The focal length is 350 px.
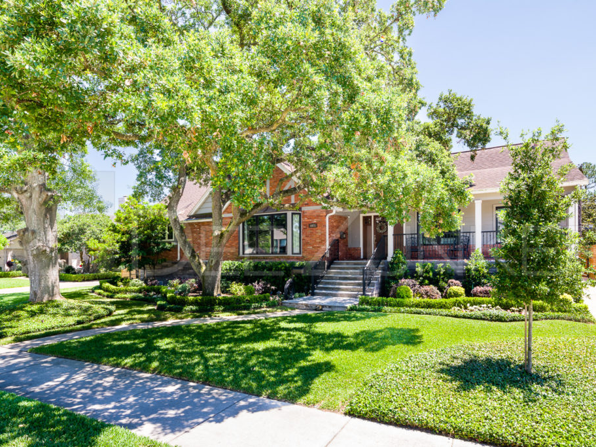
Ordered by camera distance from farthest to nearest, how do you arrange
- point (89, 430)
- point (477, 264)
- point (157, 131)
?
1. point (477, 264)
2. point (157, 131)
3. point (89, 430)

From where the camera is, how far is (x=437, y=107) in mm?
15860

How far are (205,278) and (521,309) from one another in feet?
34.8

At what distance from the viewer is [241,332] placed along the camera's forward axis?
859cm

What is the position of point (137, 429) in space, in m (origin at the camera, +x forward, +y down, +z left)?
(4.03, 2.35, 1.82)

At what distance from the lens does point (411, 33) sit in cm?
1449

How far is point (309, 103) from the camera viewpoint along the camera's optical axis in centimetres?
824

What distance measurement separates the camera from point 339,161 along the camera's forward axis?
32.2 ft

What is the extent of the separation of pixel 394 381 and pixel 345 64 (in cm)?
720

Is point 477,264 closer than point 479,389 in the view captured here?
No

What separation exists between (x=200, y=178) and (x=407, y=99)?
8929 millimetres

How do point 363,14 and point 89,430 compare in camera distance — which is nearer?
point 89,430

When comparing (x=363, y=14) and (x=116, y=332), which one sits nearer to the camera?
(x=116, y=332)

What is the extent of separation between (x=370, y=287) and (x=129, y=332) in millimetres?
8270

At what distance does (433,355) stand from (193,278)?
1350cm

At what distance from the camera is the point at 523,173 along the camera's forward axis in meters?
5.66

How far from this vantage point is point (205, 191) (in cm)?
2075

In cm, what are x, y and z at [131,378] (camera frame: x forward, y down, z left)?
(573, 251, 268)

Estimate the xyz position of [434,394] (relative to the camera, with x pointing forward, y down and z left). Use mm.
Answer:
(4552, 2272, -1805)

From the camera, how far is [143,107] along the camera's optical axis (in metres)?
5.74

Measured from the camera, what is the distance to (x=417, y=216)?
16124 mm

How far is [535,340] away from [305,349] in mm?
4713

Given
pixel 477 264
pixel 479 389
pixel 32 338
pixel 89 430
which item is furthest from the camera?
pixel 477 264
